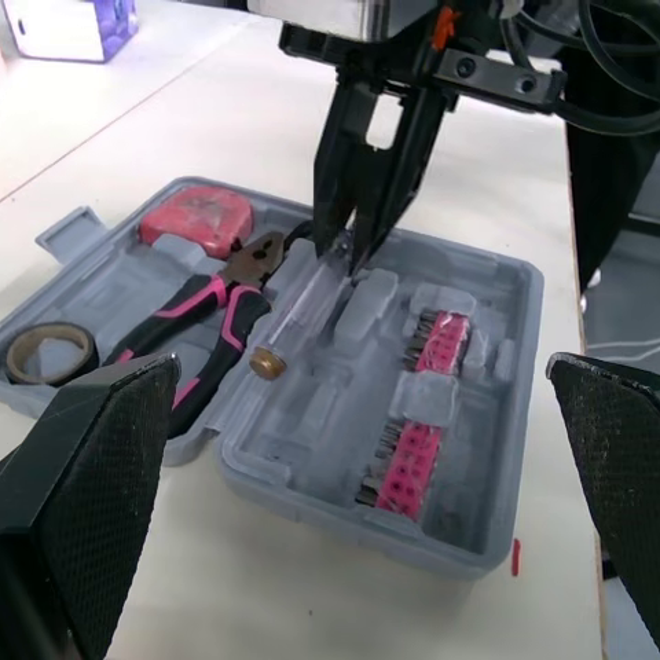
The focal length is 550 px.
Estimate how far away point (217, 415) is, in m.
0.232
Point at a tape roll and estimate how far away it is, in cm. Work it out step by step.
Pixel: (28, 343)
Opposite edges: (7, 354), (98, 354)
Span in the image = 98 − 7 = 91 px
Actual span ≈ 4.1 cm
Depth = focal length × actual span / span in the image = 550 × 4.1 / 91 = 24.8 cm
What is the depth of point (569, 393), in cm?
9.8
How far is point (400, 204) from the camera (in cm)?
20.3
